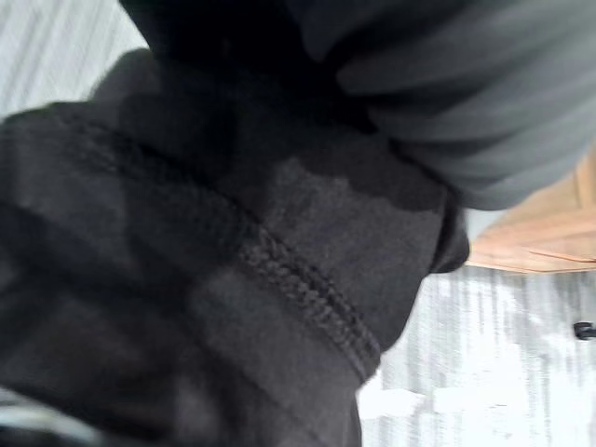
> Point (193, 372) and point (27, 88): how much farther off is the second one in meters?
0.518 metres
> what depth is point (78, 347) at
Measure in meters.
0.046 metres
> Tell me the distance from the camera to point (97, 430). Measure in meters.
0.051 metres
> Straight-line distance, point (538, 134) to point (97, 430) in meters?
0.104 metres
> Distance between point (78, 347) and point (53, 248) please
Measure in meters.
0.031 metres
